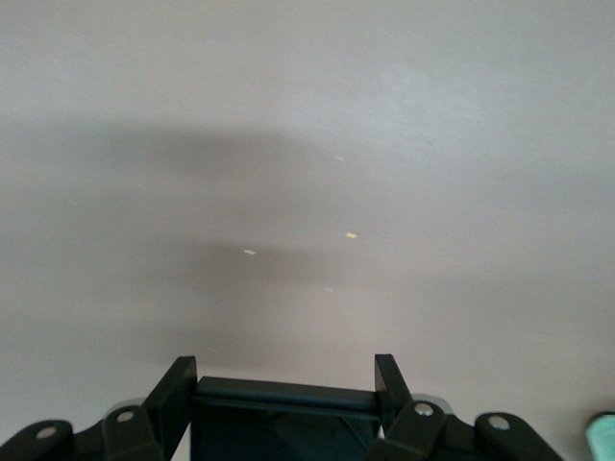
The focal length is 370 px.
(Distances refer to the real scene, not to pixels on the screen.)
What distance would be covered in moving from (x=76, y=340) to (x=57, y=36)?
0.795 feet

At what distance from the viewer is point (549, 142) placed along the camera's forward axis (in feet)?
0.911

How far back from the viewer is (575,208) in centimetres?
29.0

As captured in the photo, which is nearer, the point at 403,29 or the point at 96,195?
the point at 403,29

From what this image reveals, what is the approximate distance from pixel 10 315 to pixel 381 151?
0.340 meters

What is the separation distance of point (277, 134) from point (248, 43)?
6.6cm

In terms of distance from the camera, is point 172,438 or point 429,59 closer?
point 172,438

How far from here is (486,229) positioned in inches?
11.62

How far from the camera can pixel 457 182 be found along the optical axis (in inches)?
11.25

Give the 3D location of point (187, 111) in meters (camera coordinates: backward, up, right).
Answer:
(-0.273, 0.089, -0.090)

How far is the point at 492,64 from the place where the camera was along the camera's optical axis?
10.40 inches

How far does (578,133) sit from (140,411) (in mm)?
328

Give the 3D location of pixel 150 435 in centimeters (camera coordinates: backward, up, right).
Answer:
(-9.8, -5.4, -4.2)

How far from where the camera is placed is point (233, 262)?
0.994 ft

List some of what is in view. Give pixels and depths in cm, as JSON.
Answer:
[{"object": "phone", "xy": [282, 426], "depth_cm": 13.8}]

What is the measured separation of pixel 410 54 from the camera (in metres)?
0.263

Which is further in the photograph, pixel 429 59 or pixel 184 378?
pixel 429 59

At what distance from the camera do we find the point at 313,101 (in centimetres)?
27.1
